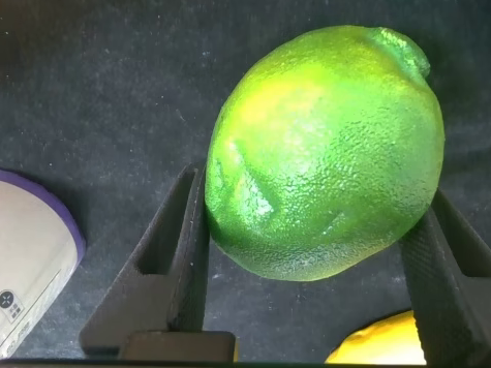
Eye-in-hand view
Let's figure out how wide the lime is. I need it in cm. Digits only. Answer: 6.5
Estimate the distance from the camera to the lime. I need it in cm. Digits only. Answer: 8.0
